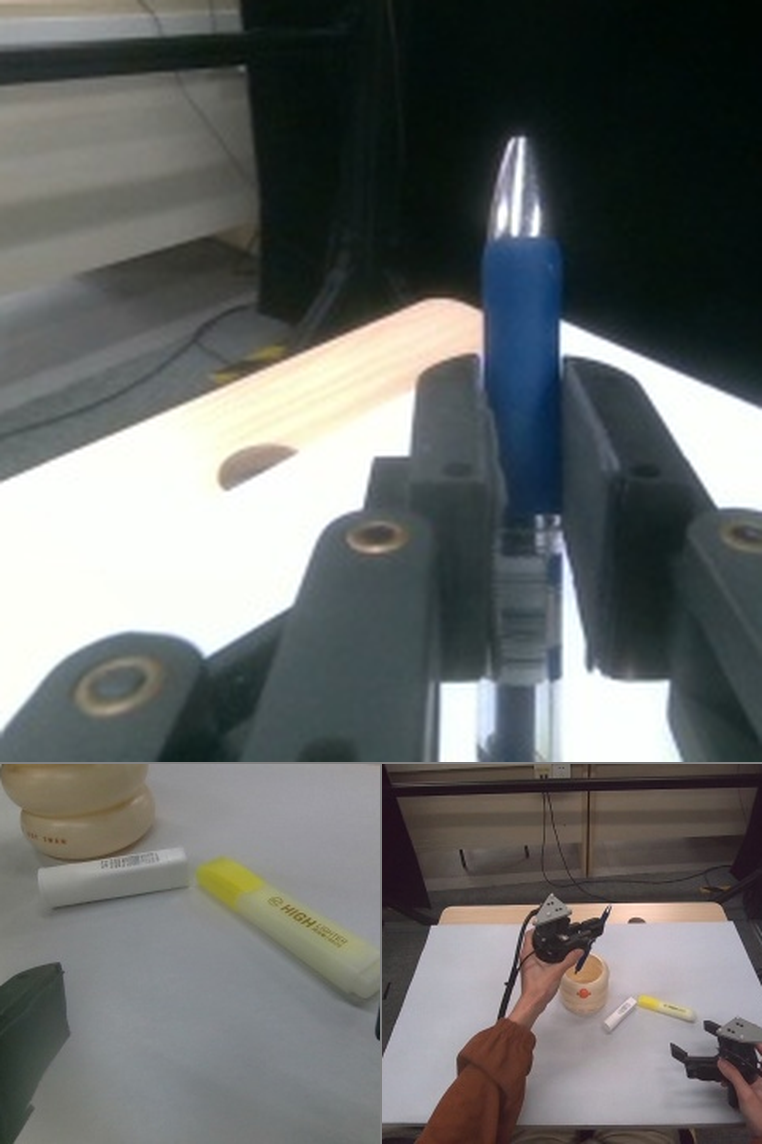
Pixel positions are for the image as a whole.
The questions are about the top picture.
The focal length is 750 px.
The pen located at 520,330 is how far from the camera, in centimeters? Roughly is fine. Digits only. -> 9
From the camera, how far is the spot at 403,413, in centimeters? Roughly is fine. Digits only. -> 43
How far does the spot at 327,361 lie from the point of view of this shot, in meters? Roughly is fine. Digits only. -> 0.52
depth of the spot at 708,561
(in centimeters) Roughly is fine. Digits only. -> 6
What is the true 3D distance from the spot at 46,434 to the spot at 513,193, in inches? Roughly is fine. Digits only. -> 60
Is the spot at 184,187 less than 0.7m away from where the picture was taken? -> no
